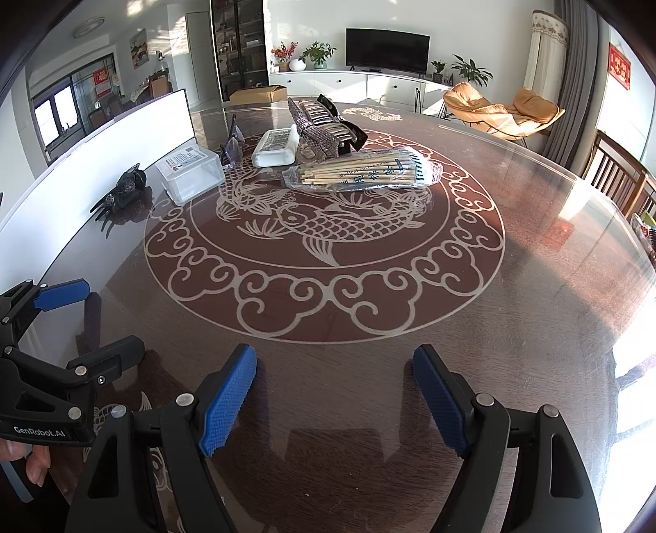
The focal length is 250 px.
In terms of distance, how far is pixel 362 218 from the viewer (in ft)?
0.618

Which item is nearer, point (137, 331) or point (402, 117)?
point (137, 331)

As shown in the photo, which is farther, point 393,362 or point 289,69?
point 289,69

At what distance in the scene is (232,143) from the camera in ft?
0.801

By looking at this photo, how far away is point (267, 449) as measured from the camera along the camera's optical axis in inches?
3.68

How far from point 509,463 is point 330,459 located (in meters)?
0.094

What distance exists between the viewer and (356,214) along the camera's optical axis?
19.1cm

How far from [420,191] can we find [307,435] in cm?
21.5

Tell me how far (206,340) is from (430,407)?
11.8 cm

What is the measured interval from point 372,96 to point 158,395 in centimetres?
289.5

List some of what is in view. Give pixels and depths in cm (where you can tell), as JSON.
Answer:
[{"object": "black flower hair clip", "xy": [122, 192]}, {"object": "rhinestone hair clip", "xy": [323, 127], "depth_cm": 20.3}, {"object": "clear lidded plastic container", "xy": [190, 170]}]

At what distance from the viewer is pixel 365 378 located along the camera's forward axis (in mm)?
116

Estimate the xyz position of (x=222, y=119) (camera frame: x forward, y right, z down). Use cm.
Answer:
(40.9, -22.8, -33.8)

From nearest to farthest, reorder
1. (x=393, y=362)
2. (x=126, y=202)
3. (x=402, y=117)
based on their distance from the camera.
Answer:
(x=393, y=362) → (x=126, y=202) → (x=402, y=117)

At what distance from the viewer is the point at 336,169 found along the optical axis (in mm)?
208

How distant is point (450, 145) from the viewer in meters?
0.305

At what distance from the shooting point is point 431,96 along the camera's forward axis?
6.151 ft

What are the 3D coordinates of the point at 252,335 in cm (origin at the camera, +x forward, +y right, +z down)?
(12.9, -4.3, 2.8)
